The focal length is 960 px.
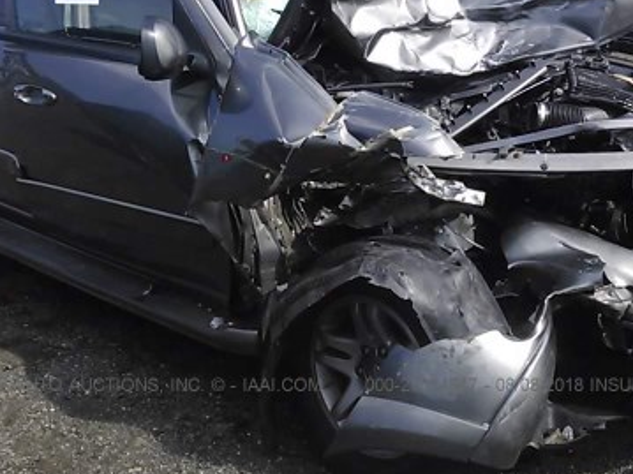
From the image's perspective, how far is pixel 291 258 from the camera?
3319mm

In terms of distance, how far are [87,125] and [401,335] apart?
1.63 m

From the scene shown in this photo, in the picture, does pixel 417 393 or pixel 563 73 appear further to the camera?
pixel 563 73

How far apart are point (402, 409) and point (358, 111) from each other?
915 mm

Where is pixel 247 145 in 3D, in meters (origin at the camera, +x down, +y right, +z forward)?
(-0.28, -0.21, 2.97)

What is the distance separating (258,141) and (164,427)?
1287 mm

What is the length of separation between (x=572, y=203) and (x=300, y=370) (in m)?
1.08

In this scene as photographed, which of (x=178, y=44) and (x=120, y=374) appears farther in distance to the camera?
(x=120, y=374)

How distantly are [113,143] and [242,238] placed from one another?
29.4 inches

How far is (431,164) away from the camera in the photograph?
290 centimetres

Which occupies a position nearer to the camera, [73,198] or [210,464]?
[210,464]

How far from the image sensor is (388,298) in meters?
2.94

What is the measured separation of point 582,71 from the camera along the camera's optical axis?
370 cm

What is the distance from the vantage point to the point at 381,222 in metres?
3.11

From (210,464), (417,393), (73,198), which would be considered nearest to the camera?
(417,393)

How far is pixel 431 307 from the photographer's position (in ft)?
9.32

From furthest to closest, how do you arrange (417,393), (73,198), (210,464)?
1. (73,198)
2. (210,464)
3. (417,393)

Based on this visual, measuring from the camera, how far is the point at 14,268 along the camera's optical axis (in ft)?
17.7

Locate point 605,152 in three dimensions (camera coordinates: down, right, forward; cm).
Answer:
(-28, 95, 312)

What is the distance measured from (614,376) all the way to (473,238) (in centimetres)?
65

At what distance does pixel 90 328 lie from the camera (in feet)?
15.0

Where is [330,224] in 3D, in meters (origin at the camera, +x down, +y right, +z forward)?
(-0.04, 0.05, 3.25)

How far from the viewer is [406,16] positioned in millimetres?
3596
